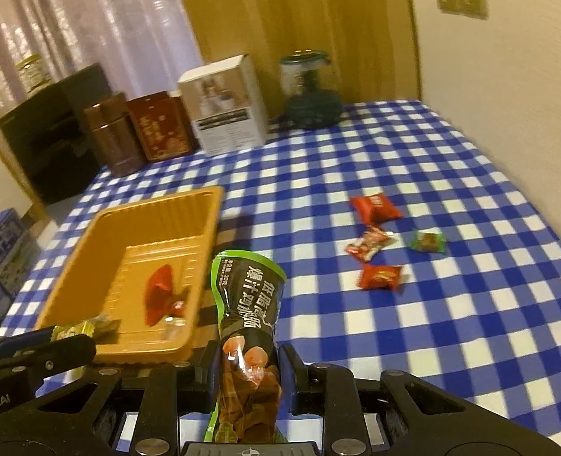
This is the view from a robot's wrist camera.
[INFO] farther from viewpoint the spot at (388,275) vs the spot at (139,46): The spot at (139,46)
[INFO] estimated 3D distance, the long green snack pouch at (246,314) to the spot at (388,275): 22.6 cm
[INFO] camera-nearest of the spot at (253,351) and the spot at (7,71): The spot at (253,351)
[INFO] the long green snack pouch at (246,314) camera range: 14.7 cm
